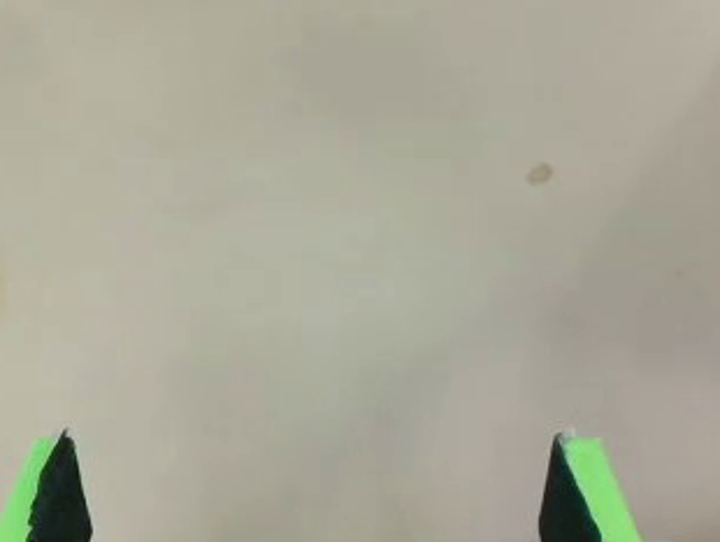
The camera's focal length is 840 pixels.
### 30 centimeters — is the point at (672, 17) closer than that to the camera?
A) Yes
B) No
B)

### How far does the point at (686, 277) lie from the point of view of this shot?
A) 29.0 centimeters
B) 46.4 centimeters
B)

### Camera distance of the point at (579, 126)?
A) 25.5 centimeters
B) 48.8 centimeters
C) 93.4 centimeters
B)

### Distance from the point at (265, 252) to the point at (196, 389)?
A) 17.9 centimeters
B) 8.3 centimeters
B)

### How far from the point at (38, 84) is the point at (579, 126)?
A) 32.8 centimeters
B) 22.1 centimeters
A)

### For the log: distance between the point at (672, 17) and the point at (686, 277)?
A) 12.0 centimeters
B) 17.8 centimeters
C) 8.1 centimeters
B)

